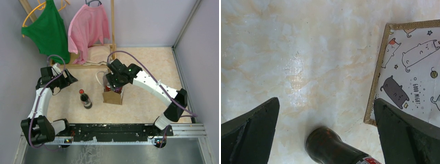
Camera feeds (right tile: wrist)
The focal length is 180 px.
The dark cola bottle @ (332, 150) is at a depth of 0.265 m.
Depth-wise, of pixel (274, 34) and pixel (324, 73), the nearer is pixel (274, 34).
Along the camera's viewing axis, pixel (408, 42) is 0.336 m out.
Measured from the camera, pixel (332, 73) is 0.320 m away.
The dark cola bottle @ (332, 150) and pixel (274, 34) sit about 0.189 m from each other.
From the lens, pixel (431, 42) is about 0.296 m away.
Pixel (324, 73) and pixel (408, 42) are 0.170 m apart.
